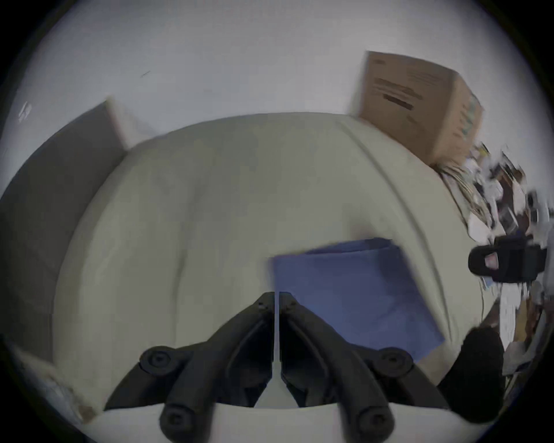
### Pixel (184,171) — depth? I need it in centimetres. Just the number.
39.9

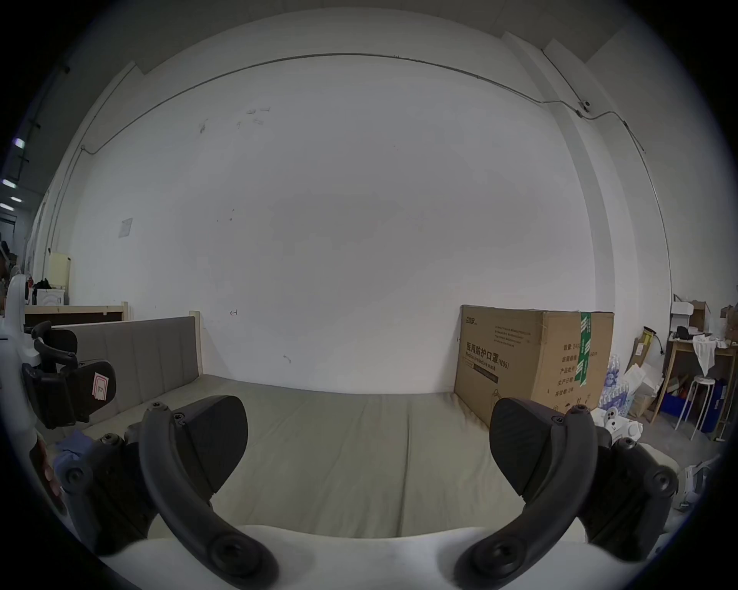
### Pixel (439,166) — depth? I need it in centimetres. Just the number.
110.4

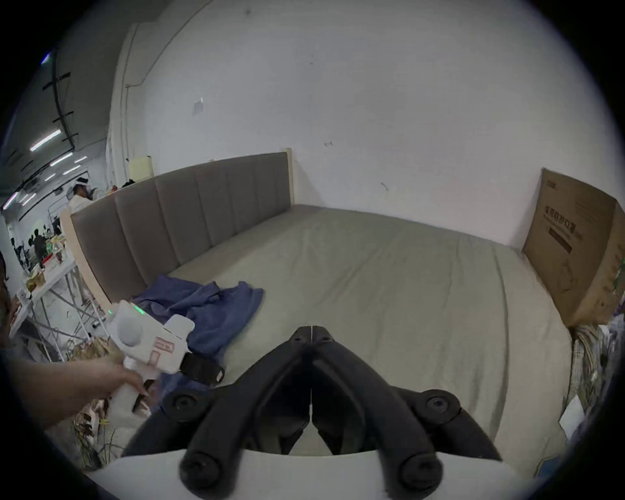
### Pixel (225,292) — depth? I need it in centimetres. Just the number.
47.1

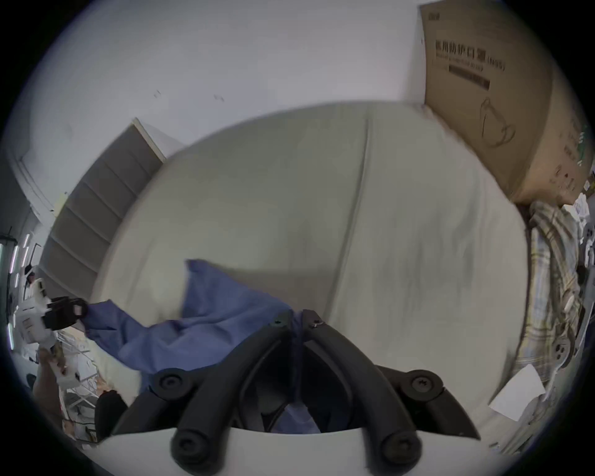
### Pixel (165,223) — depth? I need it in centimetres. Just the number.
41.1

